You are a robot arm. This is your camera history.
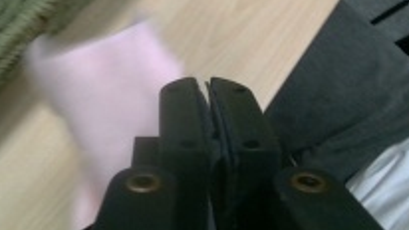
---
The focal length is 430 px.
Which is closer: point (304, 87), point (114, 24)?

point (114, 24)

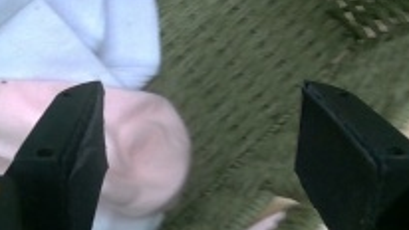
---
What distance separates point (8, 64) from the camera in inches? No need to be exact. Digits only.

8

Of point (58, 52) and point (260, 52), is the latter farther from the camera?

yes

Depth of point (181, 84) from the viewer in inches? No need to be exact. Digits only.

10

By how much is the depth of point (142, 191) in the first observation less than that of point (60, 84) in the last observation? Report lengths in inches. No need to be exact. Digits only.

5

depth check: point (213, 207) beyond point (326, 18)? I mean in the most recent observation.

no

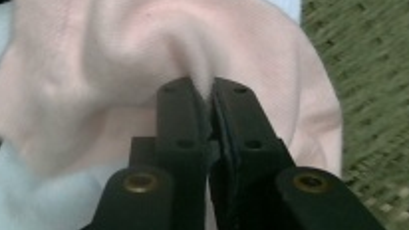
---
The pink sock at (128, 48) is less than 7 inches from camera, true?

yes

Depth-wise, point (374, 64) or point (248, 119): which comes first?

point (248, 119)

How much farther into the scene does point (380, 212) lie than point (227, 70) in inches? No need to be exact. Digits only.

2

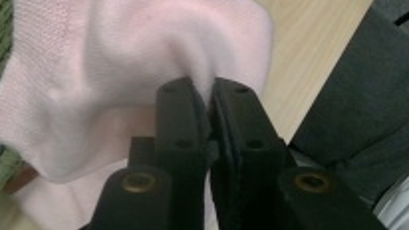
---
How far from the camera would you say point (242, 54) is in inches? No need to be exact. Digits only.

5

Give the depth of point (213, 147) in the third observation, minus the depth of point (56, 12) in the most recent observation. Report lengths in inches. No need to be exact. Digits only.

-1

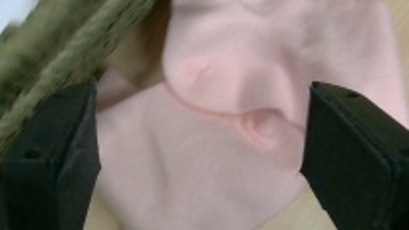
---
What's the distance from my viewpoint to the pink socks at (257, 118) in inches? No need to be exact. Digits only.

9

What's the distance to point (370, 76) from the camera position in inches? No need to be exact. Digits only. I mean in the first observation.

19

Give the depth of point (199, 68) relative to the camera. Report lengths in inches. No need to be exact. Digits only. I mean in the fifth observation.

8

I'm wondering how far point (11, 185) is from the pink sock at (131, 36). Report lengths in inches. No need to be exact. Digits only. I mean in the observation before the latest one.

8

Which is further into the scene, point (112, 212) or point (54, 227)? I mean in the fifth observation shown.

point (112, 212)

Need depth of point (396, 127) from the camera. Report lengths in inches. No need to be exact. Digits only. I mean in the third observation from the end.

9

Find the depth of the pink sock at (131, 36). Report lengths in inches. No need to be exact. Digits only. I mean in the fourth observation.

5

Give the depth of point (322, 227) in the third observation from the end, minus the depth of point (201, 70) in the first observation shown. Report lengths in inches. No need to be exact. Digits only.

-11

